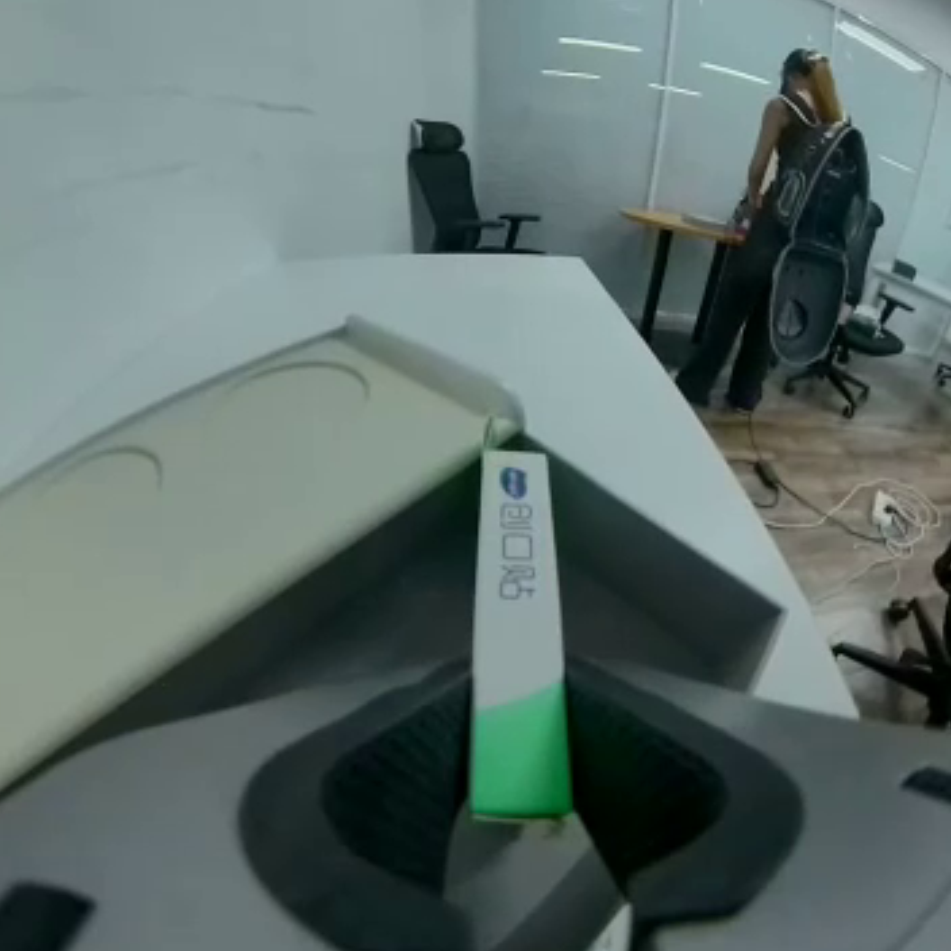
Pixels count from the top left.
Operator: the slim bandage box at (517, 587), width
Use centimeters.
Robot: 2.2
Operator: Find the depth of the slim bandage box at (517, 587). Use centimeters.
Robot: 11.1
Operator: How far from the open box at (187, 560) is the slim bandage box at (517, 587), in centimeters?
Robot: 9.7
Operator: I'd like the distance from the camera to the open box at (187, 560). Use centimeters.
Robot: 9.9
